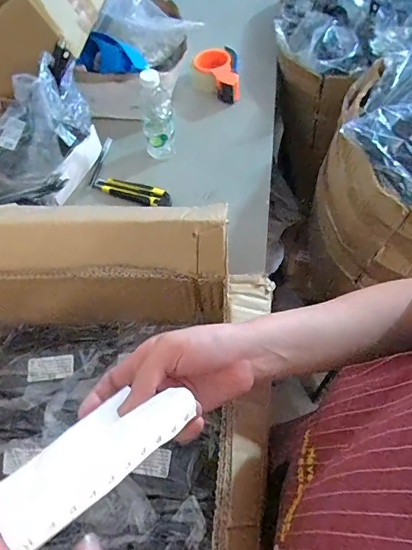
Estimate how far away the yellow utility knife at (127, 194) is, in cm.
74.2
